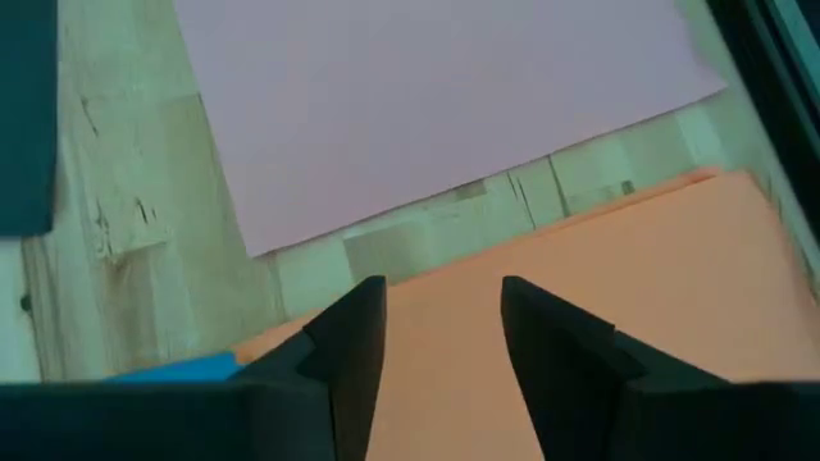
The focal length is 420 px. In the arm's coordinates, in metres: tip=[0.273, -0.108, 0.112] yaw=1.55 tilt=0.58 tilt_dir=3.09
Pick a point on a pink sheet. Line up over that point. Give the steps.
Pink sheet: at (382, 100)
Where the gripper would land: (424, 313)
Gap right in the picture ≈ -0.025 m
Gap up in the picture ≈ 0.124 m
Picture right, in the arm's axes = (cos(yaw), sin(yaw)) = (cos(1.55), sin(1.55)) = (0.021, 1.000)
Picture up, in the arm's axes = (-sin(yaw), cos(yaw)) = (-1.000, 0.021)
Move = gap right × picture right + gap up × picture up = -0.025 × (0.021, 1.000) + 0.124 × (-1.000, 0.021) = (-0.125, -0.022) m
Goal = tip + move = (0.273, -0.108) + (-0.125, -0.022) = (0.148, -0.130) m
Distance to move = √((-0.125)² + (-0.022)²) = 0.127 m
Already lined up (within 0.02 m)? 0.127 ≥ 0.02, so no
